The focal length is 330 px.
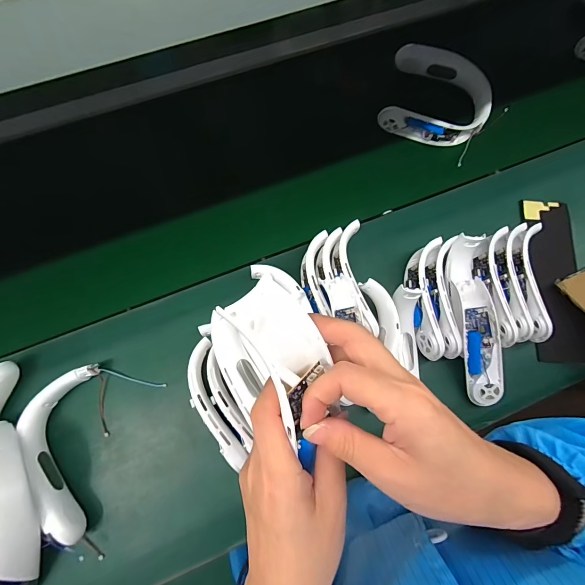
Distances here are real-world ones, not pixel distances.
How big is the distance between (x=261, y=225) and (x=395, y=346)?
0.53 meters

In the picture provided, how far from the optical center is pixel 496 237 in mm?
564

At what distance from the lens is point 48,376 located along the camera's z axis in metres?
0.51

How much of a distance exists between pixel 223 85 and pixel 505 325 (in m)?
0.76

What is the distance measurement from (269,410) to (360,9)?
1316 mm

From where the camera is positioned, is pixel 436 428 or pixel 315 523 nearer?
pixel 436 428

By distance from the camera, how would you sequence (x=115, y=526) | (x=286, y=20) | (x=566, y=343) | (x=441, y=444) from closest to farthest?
1. (x=441, y=444)
2. (x=115, y=526)
3. (x=566, y=343)
4. (x=286, y=20)

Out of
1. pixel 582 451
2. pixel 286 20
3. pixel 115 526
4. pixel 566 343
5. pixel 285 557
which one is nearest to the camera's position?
pixel 285 557

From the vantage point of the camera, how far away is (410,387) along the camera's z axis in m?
0.17

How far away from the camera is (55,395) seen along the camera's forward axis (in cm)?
48.0

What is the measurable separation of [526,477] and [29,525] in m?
0.54

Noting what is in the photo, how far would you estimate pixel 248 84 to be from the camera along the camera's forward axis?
2.546 feet

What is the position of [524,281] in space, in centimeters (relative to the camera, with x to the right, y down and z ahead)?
(38.0, -1.7, 53.9)

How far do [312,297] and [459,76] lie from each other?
21.80 inches

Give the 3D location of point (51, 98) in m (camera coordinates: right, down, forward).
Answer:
(-0.578, -0.466, 0.788)

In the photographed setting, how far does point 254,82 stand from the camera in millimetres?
778

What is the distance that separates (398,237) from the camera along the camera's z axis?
674 millimetres

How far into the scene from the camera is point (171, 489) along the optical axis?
1.606ft

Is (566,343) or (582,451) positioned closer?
(582,451)

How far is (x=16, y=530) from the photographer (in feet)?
1.31

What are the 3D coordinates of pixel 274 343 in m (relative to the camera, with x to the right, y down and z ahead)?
(-0.011, 0.031, 0.199)

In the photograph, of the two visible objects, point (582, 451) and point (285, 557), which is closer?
point (285, 557)

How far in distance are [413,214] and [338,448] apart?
1.926 ft
